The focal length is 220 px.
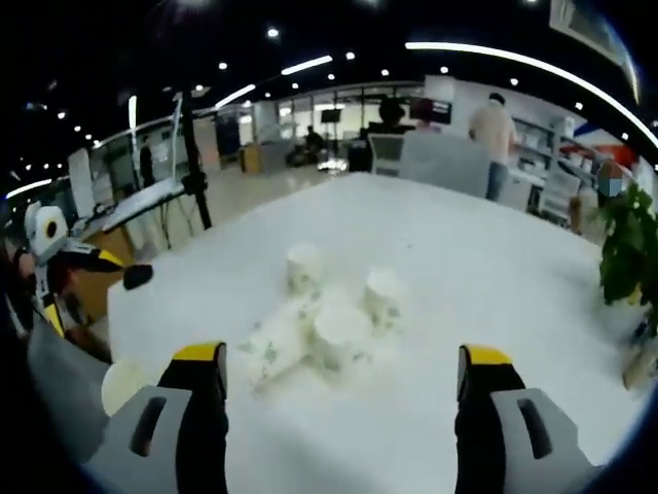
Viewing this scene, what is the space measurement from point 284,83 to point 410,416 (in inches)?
258.12

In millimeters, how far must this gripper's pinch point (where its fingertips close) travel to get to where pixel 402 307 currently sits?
113

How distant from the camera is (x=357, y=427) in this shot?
0.163 m

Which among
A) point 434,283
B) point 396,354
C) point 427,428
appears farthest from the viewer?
point 434,283

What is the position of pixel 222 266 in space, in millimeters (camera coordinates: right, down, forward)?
(-244, 33, 405)

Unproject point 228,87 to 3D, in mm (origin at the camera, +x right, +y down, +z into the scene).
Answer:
(-2821, -4101, 3823)

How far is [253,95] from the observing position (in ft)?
14.563

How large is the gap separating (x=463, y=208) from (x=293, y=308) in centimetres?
69.9

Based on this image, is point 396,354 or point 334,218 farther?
point 334,218

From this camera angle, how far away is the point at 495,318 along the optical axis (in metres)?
0.268

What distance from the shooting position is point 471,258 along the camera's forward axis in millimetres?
412

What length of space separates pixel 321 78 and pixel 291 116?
1.325 metres

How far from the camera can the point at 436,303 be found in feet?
1.021

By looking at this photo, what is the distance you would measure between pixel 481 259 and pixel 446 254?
8.6 centimetres

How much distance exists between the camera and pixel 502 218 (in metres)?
0.616

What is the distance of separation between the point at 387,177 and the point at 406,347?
3.083 ft

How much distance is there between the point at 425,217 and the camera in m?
0.599

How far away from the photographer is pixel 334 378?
212 millimetres

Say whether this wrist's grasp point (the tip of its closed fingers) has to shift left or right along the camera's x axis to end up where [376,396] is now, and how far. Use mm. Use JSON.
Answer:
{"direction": "right", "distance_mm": 28}

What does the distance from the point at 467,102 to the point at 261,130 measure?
4.869m

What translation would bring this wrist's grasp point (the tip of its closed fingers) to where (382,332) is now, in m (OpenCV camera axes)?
(0.039, 0.042, 0.114)

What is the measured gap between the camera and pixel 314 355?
204 mm

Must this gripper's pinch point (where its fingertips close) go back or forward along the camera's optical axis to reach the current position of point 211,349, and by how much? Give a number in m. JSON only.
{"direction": "back", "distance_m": 0.042}

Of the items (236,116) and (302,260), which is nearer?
(302,260)

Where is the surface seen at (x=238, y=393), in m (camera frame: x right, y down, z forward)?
(-0.116, 0.163, 0.188)

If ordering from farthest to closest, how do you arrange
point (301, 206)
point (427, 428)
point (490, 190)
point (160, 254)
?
point (490, 190)
point (301, 206)
point (160, 254)
point (427, 428)

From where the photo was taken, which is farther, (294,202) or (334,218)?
(294,202)
